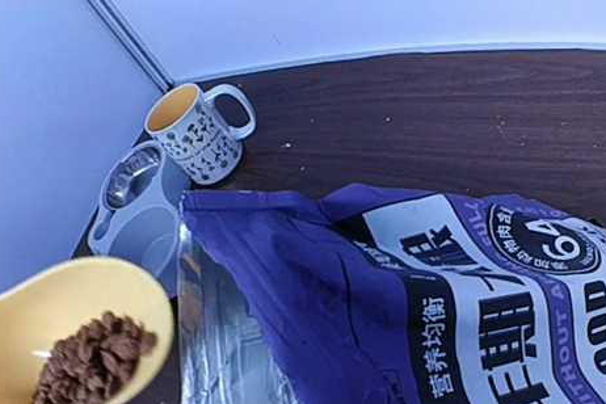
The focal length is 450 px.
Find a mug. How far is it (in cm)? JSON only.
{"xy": [185, 122], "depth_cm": 50.7}
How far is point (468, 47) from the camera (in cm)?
57.1
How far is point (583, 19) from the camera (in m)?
0.48
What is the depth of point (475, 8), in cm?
53.6
